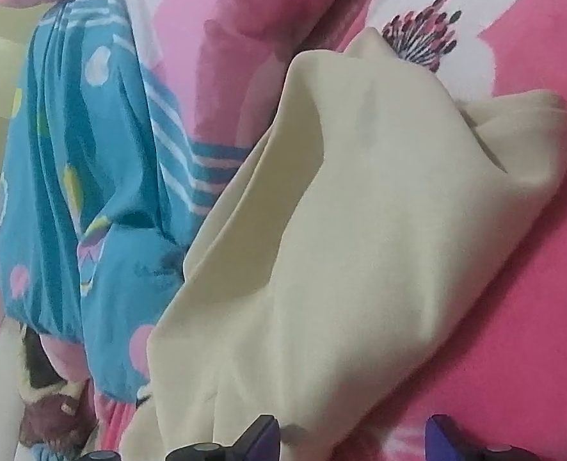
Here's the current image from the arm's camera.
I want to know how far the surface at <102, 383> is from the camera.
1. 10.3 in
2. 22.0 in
2. 22.0 in
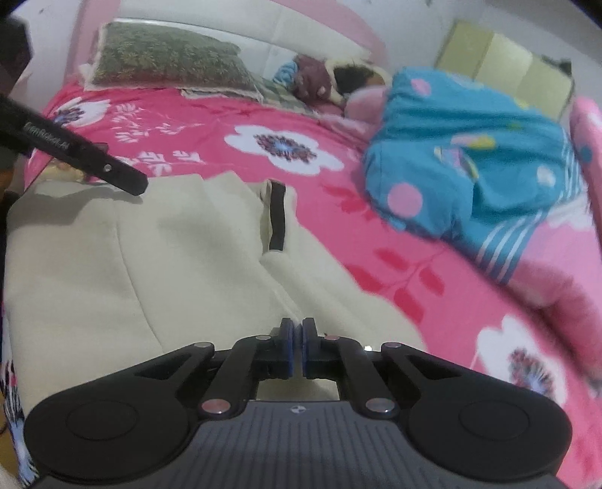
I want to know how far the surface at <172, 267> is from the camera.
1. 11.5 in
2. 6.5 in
2. 6.5 in
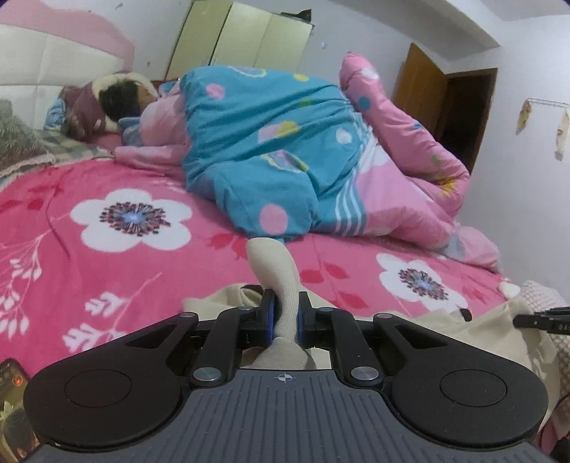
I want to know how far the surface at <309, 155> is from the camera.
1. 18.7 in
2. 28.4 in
2. 28.4 in
